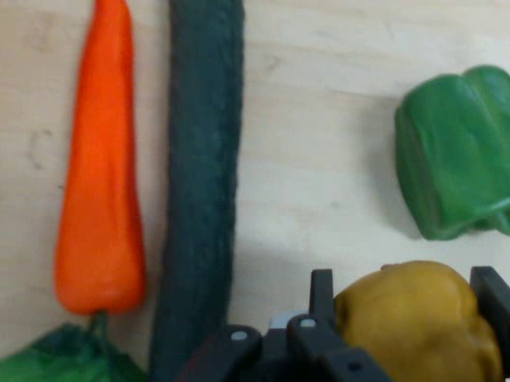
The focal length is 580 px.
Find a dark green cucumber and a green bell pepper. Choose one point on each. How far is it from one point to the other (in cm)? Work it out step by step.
Dark green cucumber: pixel (201, 183), depth ≈ 27.7 cm
Green bell pepper: pixel (474, 150), depth ≈ 27.7 cm
Difference in the image plane ≈ 13.0 cm
Depth difference = 27.7 − 27.7 = 0.0 cm
Straight-line distance = √(difference in the image plane² + depth difference²) = √(13.0² + 0.0²) = 13.0 cm
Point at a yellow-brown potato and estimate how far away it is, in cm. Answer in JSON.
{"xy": [414, 320], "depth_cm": 16.6}
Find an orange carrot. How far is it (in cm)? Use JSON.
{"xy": [97, 165], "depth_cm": 28.1}
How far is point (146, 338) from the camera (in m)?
0.297
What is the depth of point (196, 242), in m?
0.271
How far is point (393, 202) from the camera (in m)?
0.327
